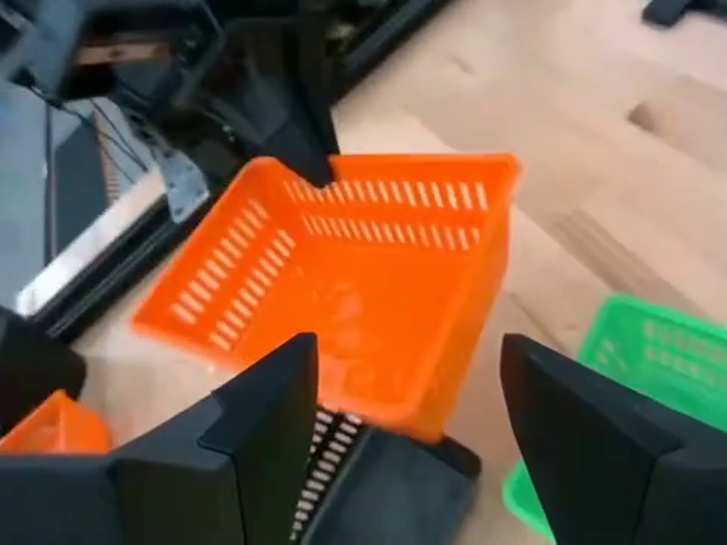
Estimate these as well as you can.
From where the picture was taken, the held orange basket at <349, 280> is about 27 cm away.
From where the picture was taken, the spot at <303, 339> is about 10 cm away.
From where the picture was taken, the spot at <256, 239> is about 28 cm away.
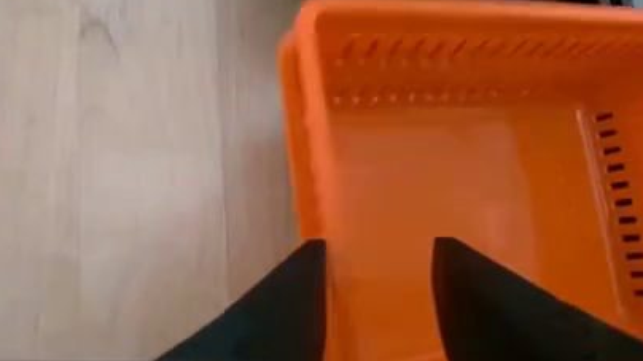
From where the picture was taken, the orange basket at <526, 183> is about 20 cm away.
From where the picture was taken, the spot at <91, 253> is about 16 cm away.
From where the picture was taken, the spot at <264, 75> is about 19 cm away.
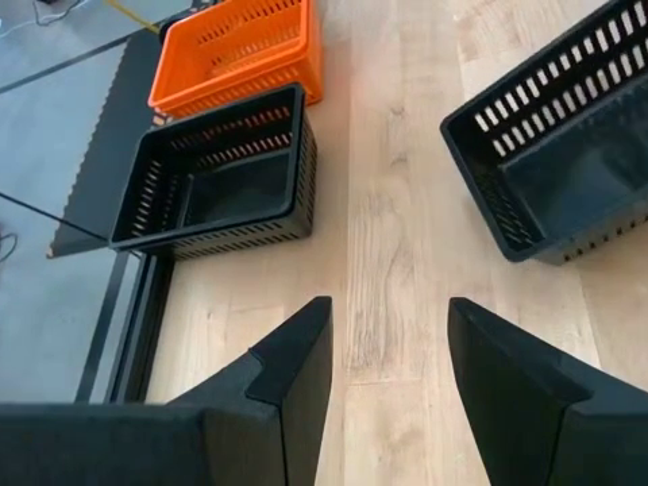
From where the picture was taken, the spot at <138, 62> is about 246 cm away.
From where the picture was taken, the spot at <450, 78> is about 34 cm away.
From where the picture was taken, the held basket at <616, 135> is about 26 cm away.
